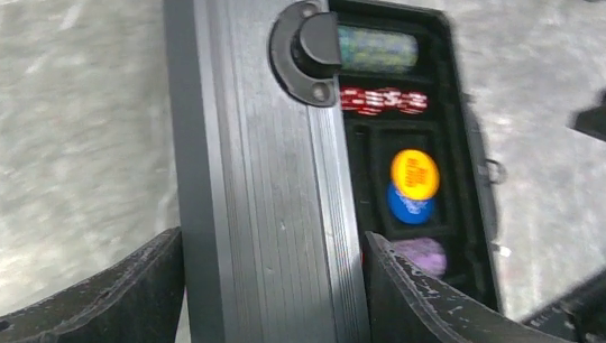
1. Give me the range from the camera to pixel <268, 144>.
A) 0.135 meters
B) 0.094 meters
A
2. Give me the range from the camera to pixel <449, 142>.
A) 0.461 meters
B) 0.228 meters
A
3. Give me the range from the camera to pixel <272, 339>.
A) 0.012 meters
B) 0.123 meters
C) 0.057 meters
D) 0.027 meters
B
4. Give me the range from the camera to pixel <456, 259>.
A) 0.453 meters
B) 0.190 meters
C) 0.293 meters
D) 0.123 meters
A
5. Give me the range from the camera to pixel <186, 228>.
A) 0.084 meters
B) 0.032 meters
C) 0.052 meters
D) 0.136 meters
D
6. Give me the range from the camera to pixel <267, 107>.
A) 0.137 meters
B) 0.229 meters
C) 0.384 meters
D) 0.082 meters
A
